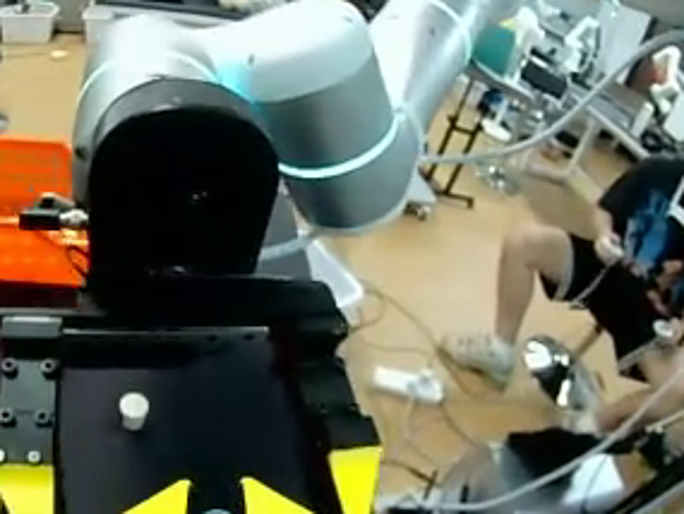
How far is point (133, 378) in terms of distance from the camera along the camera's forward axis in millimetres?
401

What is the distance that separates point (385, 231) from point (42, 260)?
1895 millimetres

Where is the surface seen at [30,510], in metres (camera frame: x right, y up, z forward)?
(-0.085, -0.073, 0.112)

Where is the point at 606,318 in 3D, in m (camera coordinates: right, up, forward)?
(0.905, -0.182, 1.552)

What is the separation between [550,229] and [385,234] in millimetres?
808

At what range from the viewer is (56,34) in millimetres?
2966

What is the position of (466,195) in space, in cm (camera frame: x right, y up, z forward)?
(71.1, 34.2, 280.8)

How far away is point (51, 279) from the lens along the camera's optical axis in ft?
1.433

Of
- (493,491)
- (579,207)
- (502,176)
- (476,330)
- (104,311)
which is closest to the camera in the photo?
(104,311)

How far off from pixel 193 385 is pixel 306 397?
275mm

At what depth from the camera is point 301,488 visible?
1.249ft

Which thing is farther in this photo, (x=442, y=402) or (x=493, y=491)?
(x=442, y=402)

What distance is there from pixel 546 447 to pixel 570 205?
117.70 inches

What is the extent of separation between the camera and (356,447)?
16.6 cm

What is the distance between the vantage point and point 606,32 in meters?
4.416

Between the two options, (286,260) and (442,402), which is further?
(442,402)

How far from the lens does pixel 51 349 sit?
6.26 inches

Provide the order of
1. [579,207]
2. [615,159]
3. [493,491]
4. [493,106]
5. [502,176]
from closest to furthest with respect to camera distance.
[493,491] → [502,176] → [579,207] → [493,106] → [615,159]

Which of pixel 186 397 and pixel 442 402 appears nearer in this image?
pixel 186 397

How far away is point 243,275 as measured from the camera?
0.208m

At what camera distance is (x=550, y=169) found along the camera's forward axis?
3892 millimetres

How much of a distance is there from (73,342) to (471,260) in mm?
2296

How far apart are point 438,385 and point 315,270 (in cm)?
55.4
